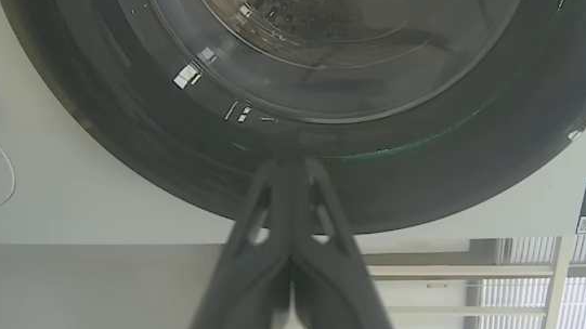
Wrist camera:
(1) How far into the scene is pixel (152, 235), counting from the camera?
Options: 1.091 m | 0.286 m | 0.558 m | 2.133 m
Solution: 0.558 m
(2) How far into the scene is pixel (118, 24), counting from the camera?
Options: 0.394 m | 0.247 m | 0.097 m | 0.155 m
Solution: 0.394 m
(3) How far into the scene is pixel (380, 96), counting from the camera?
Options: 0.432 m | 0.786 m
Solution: 0.432 m
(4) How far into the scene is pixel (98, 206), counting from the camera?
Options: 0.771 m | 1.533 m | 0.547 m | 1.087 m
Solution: 0.547 m
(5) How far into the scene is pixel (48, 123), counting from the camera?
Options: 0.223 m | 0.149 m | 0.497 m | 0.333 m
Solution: 0.497 m
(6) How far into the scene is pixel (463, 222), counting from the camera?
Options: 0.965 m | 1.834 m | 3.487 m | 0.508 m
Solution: 0.508 m
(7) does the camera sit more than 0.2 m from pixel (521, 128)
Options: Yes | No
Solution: Yes
